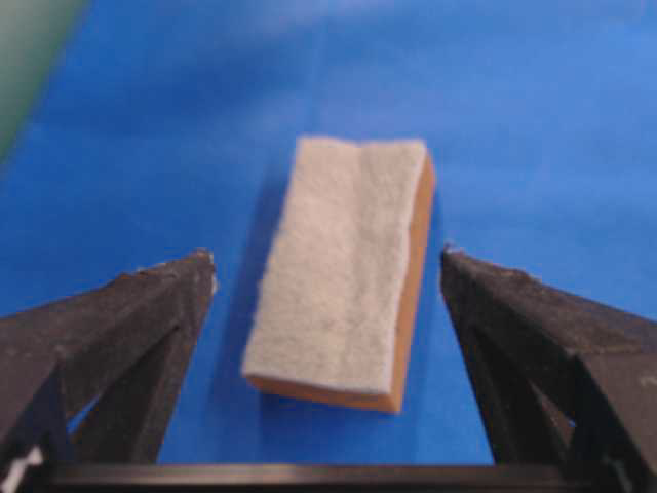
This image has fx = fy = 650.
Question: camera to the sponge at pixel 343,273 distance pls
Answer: Around 9.4 inches

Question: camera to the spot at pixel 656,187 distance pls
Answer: Around 10.0 inches

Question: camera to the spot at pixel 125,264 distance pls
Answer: Around 11.3 inches

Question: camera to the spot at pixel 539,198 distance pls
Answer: Around 10.4 inches

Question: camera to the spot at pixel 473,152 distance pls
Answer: Around 11.1 inches

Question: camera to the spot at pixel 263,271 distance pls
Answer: Around 10.7 inches

